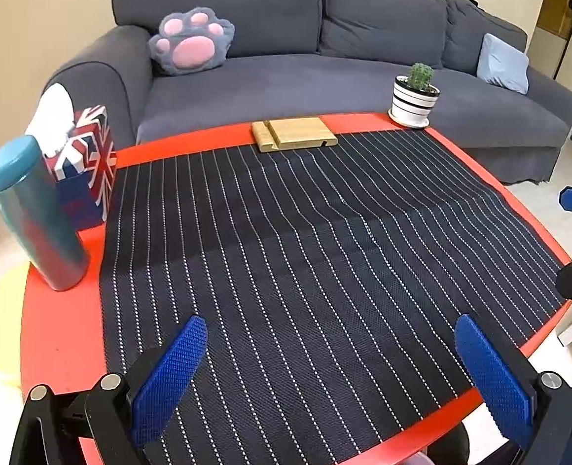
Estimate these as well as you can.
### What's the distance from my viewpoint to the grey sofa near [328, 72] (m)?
~0.876 m.

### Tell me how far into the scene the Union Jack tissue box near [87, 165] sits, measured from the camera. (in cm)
~28.6 cm.

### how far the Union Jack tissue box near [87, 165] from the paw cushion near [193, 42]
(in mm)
~708 mm.

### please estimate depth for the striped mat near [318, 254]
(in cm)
~31.3 cm.

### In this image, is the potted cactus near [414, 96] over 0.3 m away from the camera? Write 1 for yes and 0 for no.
1

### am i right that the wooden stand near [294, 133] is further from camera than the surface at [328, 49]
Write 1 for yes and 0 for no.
0

